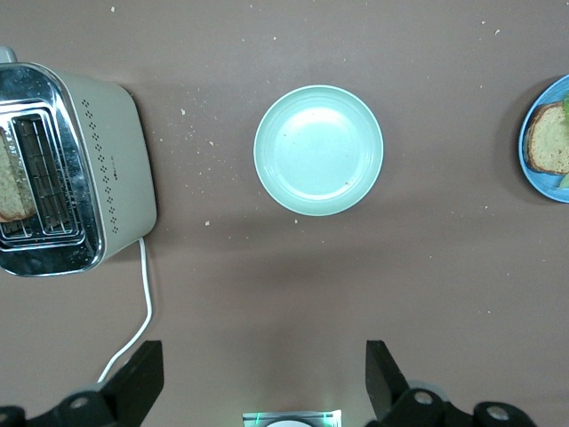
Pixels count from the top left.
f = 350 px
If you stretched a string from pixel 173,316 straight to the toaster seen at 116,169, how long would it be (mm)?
Somewhere around 308 mm.
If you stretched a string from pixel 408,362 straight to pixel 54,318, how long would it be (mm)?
Somewhere around 672 mm.
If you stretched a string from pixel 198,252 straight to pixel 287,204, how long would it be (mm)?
Somewhere around 181 mm.
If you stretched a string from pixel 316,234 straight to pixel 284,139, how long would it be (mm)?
Somewhere around 166 mm.
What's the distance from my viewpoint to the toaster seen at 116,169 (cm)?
About 45.2 cm.
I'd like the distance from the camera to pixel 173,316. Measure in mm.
About 636 mm from the camera.
